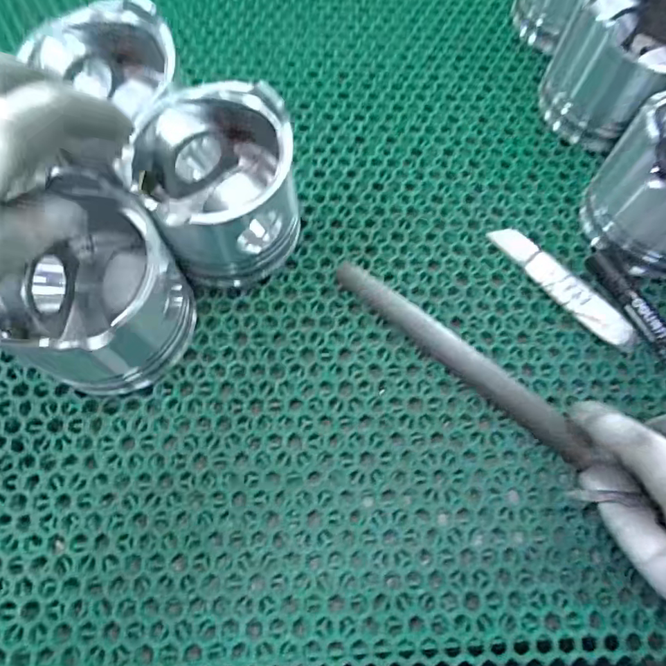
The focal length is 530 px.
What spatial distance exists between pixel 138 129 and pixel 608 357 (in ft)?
1.008

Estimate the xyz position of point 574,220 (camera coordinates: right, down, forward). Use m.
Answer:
(0.168, -0.078, 0.355)

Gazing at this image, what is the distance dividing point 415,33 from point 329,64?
0.256 ft

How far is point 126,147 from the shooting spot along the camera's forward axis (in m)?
0.288

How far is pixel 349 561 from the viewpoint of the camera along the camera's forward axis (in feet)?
0.938

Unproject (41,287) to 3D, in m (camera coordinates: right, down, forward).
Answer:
(-0.161, -0.025, 0.297)

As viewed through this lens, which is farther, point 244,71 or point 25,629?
point 244,71

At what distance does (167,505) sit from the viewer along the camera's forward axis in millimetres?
296

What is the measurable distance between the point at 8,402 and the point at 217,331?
124mm

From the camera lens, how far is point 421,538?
28.9 cm

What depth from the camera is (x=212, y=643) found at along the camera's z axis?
272mm

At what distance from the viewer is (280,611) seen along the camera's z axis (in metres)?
0.278

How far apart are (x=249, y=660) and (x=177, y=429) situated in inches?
4.91

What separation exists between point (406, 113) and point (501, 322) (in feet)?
0.580

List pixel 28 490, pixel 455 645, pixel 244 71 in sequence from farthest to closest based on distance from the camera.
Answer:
pixel 244 71, pixel 28 490, pixel 455 645

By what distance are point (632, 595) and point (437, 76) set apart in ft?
1.216

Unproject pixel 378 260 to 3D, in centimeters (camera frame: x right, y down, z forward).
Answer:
(3.0, -4.8, 34.6)

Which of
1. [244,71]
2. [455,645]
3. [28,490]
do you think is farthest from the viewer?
[244,71]

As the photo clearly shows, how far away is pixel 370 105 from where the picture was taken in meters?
0.391

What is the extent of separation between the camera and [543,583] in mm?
281

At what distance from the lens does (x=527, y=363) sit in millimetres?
323

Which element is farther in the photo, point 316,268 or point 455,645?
point 316,268

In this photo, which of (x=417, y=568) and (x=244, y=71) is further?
(x=244, y=71)
